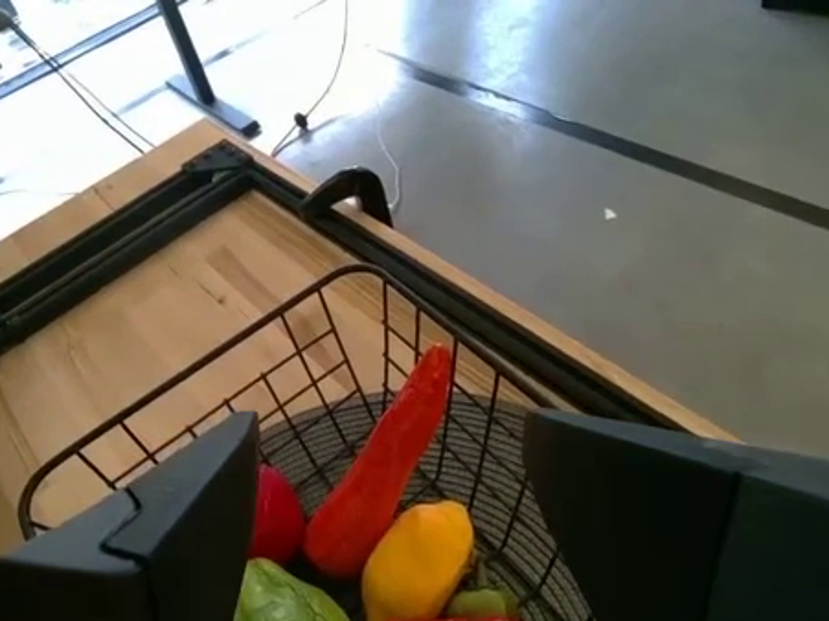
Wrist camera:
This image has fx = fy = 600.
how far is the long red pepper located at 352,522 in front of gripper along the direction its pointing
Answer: About 171 millimetres, forward only.
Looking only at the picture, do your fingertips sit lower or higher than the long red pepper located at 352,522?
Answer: The fingertips are higher in the picture.
